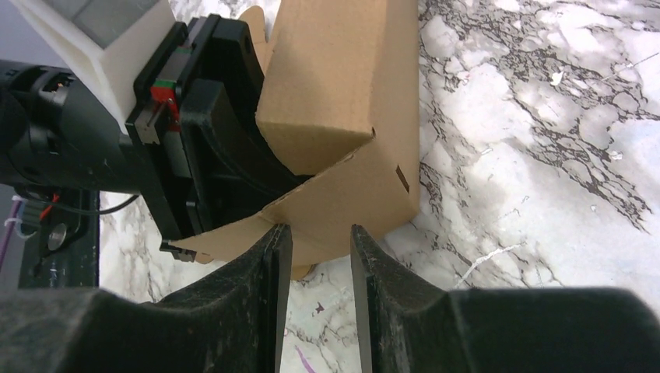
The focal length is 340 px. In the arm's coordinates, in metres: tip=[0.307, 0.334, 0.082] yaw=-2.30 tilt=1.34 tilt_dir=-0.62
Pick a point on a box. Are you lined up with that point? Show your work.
Box: pixel (338, 113)
Spot straight below the gripper: (371, 262)
Error right in the picture ~ 0.024 m (as if seen from straight overhead; perspective puts the point's pixel left of the landing spot)
Error up in the picture ~ 0.033 m
Picture right, in the arm's axes = (cos(yaw), sin(yaw)) = (cos(-2.30), sin(-2.30)) = (-0.666, -0.746)
Picture up, in the arm's axes = (-sin(yaw), cos(yaw)) = (0.746, -0.666)
Move = error right * picture right + error up * picture up = 0.024 * (-0.666, -0.746) + 0.033 * (0.746, -0.666) = (0.009, -0.040) m
Goal = tip + move = (0.307, 0.334) + (0.009, -0.040) = (0.316, 0.294) m
Length of the move = sqrt(0.009**2 + (-0.040)**2) = 0.041 m
Lined up (within 0.02 m)? 0.041 >= 0.02, so no
